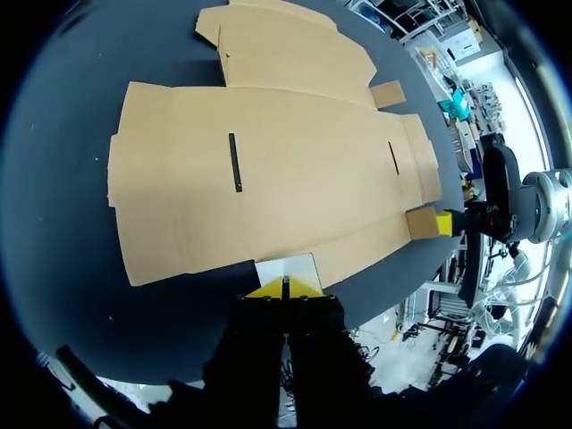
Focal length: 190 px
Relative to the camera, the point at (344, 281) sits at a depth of 6.0 inches.
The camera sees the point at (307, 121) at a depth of 5.9 inches.
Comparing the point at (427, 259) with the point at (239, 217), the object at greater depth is the point at (427, 259).
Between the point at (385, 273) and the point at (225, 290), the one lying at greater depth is the point at (385, 273).
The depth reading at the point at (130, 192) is 3.5 inches.
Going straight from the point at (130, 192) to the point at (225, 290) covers 3.6 inches.
